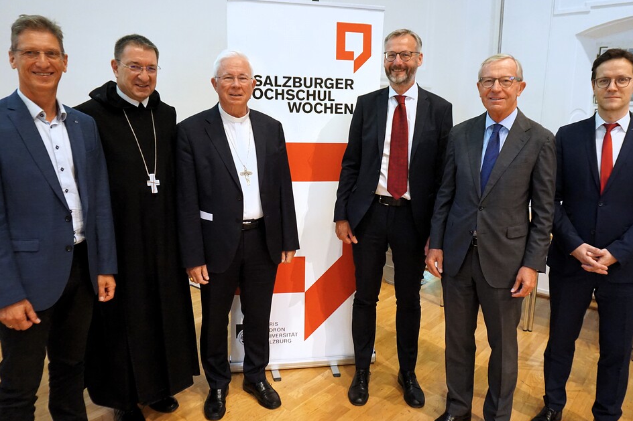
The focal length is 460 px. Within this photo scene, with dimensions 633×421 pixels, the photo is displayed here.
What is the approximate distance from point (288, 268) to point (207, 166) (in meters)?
0.84

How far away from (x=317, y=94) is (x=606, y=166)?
147 centimetres

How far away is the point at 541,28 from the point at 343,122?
2888mm

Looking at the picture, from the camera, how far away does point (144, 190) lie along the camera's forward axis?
6.76 ft

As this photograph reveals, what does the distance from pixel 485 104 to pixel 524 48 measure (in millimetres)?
3053

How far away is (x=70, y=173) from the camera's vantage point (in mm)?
1746

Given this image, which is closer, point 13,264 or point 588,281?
point 13,264

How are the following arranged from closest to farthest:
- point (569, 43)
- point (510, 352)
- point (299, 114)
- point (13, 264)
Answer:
point (13, 264) → point (510, 352) → point (299, 114) → point (569, 43)

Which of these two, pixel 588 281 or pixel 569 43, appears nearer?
pixel 588 281

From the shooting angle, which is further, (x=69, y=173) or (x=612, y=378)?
(x=612, y=378)

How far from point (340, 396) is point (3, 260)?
5.74 feet

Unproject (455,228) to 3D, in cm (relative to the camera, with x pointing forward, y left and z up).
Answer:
(200, -61, -8)

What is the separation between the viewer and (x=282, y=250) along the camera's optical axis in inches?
94.7

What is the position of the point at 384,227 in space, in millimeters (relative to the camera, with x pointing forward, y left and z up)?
(2297, -341, -83)

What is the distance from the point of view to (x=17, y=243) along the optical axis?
1.63 meters

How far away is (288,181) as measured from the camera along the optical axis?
2363 mm

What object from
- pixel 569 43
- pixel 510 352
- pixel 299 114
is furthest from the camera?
pixel 569 43

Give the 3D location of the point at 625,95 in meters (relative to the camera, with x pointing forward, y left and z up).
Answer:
(1.91, -1.32, 0.49)

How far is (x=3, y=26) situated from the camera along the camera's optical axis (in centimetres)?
279

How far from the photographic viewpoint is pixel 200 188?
7.11ft

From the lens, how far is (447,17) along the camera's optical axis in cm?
494

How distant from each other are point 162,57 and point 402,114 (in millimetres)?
2240

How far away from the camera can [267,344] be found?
2.53 metres
